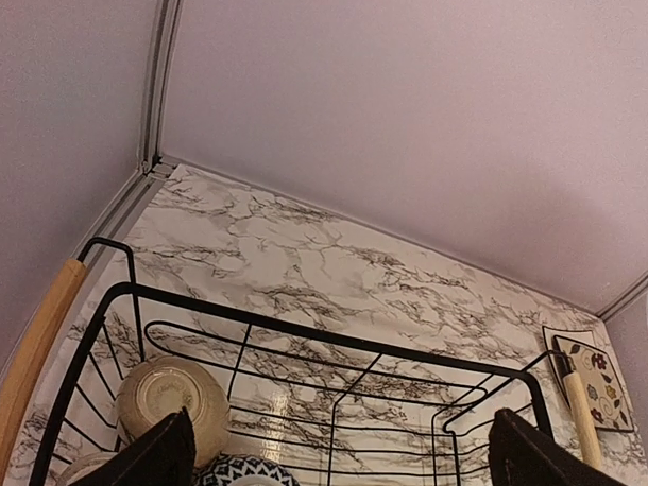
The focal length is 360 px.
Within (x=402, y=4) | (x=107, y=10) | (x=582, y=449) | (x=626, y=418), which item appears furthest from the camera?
(x=626, y=418)

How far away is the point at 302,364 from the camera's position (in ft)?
1.393

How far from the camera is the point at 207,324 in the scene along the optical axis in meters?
0.416

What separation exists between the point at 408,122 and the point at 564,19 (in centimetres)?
31.0

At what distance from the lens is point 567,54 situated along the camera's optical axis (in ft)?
1.361

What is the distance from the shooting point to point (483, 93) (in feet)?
1.600

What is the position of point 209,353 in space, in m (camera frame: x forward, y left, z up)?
(0.391, 0.134, -0.129)

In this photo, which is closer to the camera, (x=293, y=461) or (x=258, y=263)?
(x=293, y=461)

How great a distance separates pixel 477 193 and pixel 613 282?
1.700ft

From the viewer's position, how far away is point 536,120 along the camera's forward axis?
498mm

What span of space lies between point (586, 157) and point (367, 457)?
617 millimetres

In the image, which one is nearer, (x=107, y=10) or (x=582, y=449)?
(x=582, y=449)

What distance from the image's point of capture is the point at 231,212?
1.837 feet

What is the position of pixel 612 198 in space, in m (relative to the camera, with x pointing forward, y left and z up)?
(0.566, -0.589, 0.094)

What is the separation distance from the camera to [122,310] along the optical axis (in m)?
0.382

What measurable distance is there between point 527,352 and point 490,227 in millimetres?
256

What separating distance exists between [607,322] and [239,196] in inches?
40.05

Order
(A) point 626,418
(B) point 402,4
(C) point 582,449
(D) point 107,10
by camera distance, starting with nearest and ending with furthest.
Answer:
(C) point 582,449, (D) point 107,10, (B) point 402,4, (A) point 626,418

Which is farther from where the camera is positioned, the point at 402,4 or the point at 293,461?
the point at 402,4

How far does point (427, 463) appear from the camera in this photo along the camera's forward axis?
37.7 cm

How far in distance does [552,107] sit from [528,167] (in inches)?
4.70

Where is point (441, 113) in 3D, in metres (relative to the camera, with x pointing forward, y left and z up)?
(0.520, -0.184, 0.206)

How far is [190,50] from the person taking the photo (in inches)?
19.10
